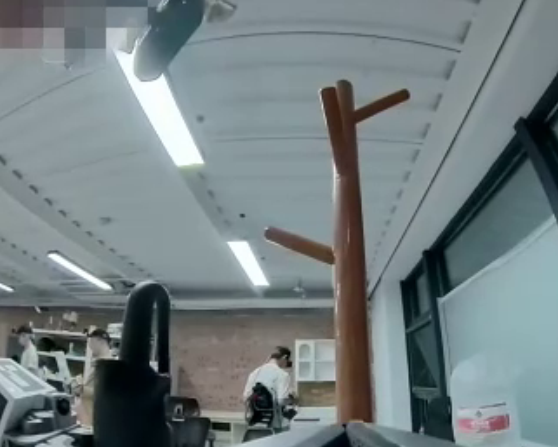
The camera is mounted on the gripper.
Prompt: What's the camera's distance to the coat stand at pixel x=348, y=253 (cm)?
Response: Somewhere near 25.3cm.

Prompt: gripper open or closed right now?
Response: can't tell from this view

Prompt: What's the distance to the spot at x=336, y=253 from the camera position (cm)?
Response: Somewhere near 26.1cm.

Prompt: Tell me if the spot at x=544, y=277 is farther away than the spot at x=513, y=183.
Response: no

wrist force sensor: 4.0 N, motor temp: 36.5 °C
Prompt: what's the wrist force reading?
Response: The wrist force sensor reads 4.0 N.

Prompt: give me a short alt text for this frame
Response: A brown peg stand rises toward a white ceiling in a workroom with people in the background.

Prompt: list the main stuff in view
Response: brown peg stand, ceiling lights, people, brick wall, windows, white cabinet, black looped object, clear bottle

